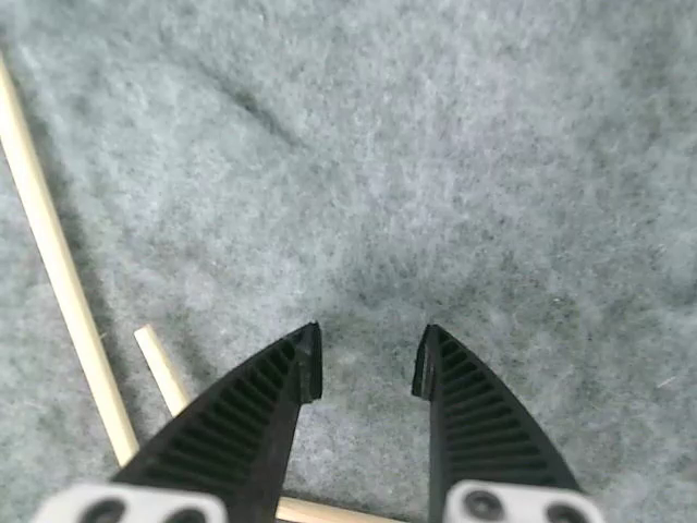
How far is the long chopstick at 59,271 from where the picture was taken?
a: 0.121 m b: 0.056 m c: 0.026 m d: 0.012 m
a: 0.121 m
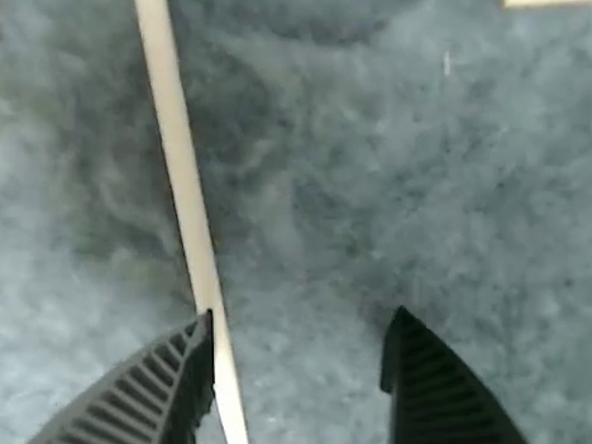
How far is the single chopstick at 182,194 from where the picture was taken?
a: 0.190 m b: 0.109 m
b: 0.109 m
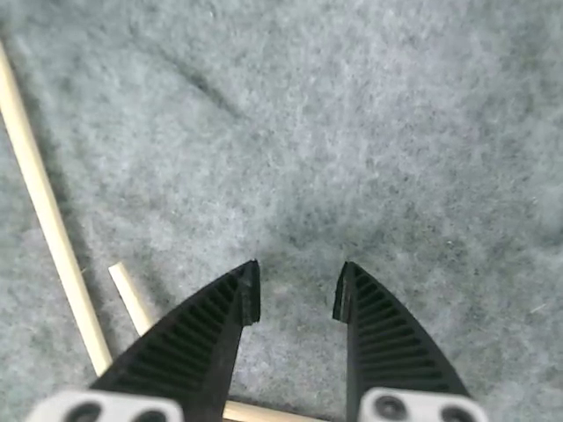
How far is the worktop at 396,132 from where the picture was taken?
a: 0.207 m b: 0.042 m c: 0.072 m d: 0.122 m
d: 0.122 m
